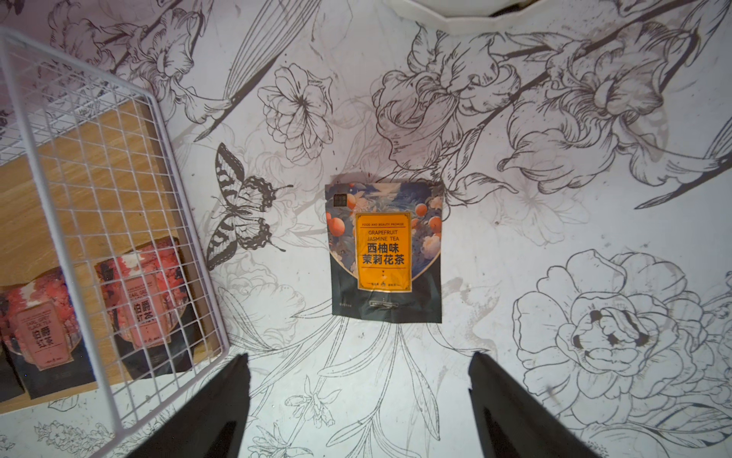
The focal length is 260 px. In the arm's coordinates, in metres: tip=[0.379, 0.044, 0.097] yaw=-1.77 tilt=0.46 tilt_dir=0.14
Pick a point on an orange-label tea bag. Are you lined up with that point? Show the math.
Orange-label tea bag: at (382, 229)
Spot straight below the gripper: (381, 299)
Offset right in the image ≈ 0.000 m
Offset up in the image ≈ 0.045 m
Image right, in the arm's axes = (cos(yaw), sin(yaw)) = (cos(-1.77), sin(-1.77)) = (-0.198, -0.980)
Image up, in the arm's axes = (-sin(yaw), cos(yaw)) = (0.980, -0.198)
Move = offset right · image right + offset up · image up = 0.000 · (-0.198, -0.980) + 0.045 · (0.980, -0.198) = (0.044, -0.009) m
Target = tip + move = (0.379, 0.044) + (0.044, -0.009) = (0.423, 0.035) m
Distance to move = √(0.044² + (-0.009)²) = 0.045 m
Lined up (within 0.02 m)? 0.045 ≥ 0.02, so no
